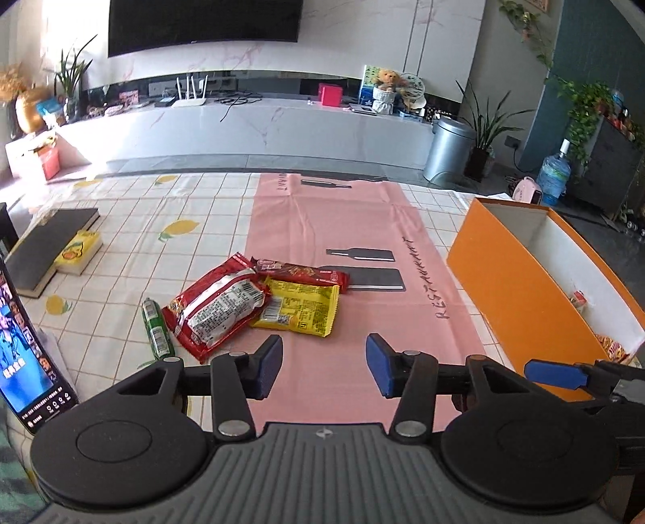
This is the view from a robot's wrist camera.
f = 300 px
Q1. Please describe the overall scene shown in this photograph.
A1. The photograph shows a table with a tiled-pattern cloth in what appears to be a living room, with several packaged snacks gathered near the centre. Black gripper jaws extend into the view from the bottom edge. In the background there are a wall-mounted screen, a low marble-patterned unit, potted plants and a metallic bin.

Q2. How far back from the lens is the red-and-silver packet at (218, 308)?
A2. 28.4 cm

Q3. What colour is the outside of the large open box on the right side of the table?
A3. The outside of the box is orange.

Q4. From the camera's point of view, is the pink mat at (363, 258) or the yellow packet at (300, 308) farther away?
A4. The pink mat

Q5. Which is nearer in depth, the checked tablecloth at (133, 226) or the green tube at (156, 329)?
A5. The green tube

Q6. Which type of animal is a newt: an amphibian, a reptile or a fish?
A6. A newt is an amphibian.

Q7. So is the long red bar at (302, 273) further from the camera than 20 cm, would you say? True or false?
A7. True

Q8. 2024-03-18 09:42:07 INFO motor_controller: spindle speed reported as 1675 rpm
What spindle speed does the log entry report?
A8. The log entry reports a spindle speed of 1675 rpm.

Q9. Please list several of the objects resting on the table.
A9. Snack packets, a pink mat, an open box, books and a phone.

